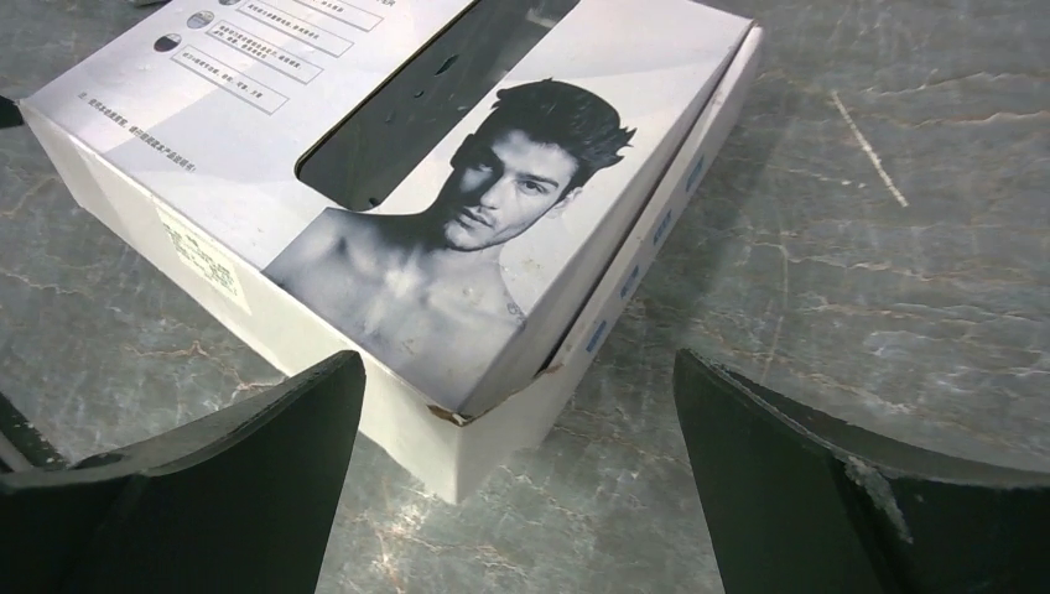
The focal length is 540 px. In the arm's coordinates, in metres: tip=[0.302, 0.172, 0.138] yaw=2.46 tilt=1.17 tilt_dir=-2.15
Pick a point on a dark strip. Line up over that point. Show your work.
Dark strip: at (421, 105)
Going straight down, the gripper lands at: (562, 385)
Offset right in the image ≈ -0.048 m
Offset up in the image ≈ 0.110 m
Image right, in the arm's axes = (cos(yaw), sin(yaw)) = (cos(2.46), sin(2.46)) = (-0.777, 0.630)
Image up, in the arm's axes = (-sin(yaw), cos(yaw)) = (-0.630, -0.777)
Move = offset right × image right + offset up × image up = -0.048 × (-0.777, 0.630) + 0.110 × (-0.630, -0.777) = (-0.032, -0.116) m
Target = tip + move = (0.302, 0.172) + (-0.032, -0.116) = (0.270, 0.056) m
Distance to move = √((-0.032)² + (-0.116)²) = 0.120 m
Lined up before the move (within 0.02 m)? 0.120 ≥ 0.02, so no
